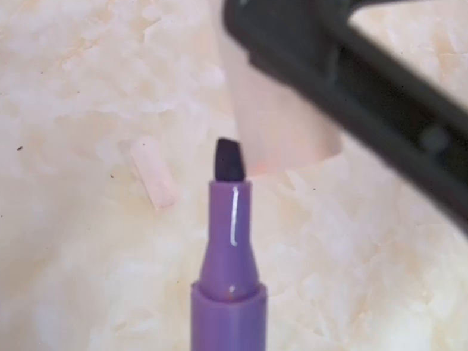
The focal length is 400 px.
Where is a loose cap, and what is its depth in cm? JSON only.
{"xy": [154, 172], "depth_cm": 22.1}
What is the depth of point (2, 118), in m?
0.204
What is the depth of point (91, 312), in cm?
18.3
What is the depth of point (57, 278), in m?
0.184
